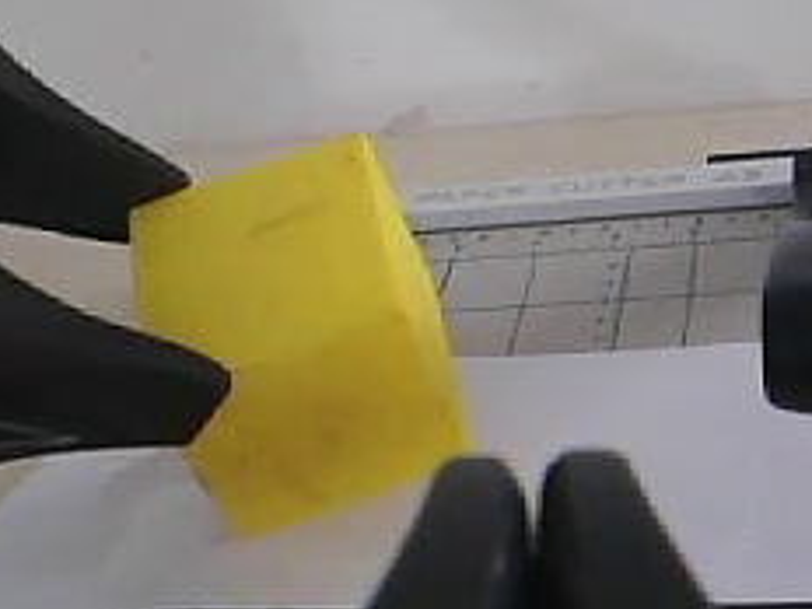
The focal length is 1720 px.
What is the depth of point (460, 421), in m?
0.408
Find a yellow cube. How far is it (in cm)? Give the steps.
Pixel: (285, 267)
Edges: (246, 172), (354, 502)
Size in pixels = sqrt((354 - 246)**2 + (502 - 172)**2) = 347 px
True size ~ 8.2 cm
Depth = focal length * true size / size in pixels = 1720 * 8.2 / 347 = 40.6 cm
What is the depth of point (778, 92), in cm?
69.3
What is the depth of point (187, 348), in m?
0.351
